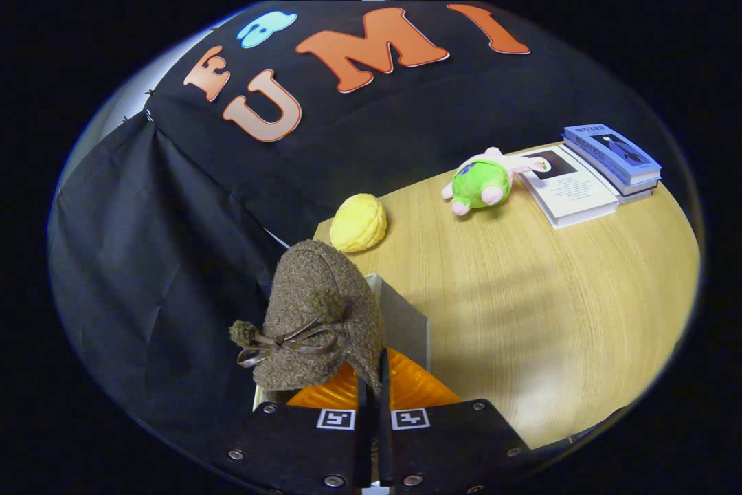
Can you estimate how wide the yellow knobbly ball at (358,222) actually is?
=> 5.6 inches.
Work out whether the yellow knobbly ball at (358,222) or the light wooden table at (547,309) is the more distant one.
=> The yellow knobbly ball.
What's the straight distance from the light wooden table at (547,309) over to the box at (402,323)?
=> 8.6 inches.
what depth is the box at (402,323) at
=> 10.7 inches.
